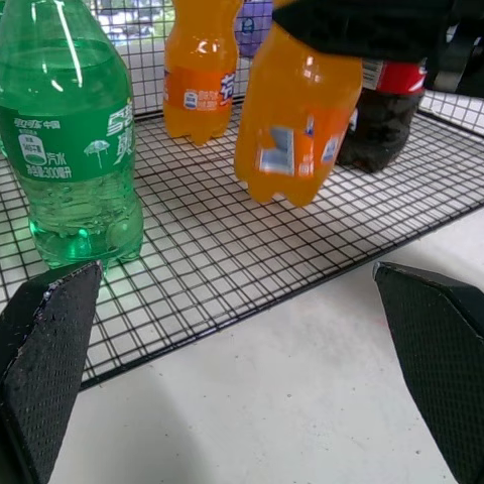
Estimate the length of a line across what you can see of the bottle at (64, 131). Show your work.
Actual span ≈ 5.9 cm
Opposite edges: (3, 137), (133, 125)
Apparent span = √((133 − 3)² + (137 − 125)²) = 131 px
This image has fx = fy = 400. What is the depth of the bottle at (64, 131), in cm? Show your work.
Depth = focal length × actual span / apparent span = 400 × 5.9 / 131 = 18.0 cm
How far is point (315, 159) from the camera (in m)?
0.23
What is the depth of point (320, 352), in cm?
19.6
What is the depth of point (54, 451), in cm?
7.2
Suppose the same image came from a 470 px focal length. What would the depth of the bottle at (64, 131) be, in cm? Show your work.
Depth = focal length × actual span / apparent span = 470 × 5.9 / 131 = 21.2 cm
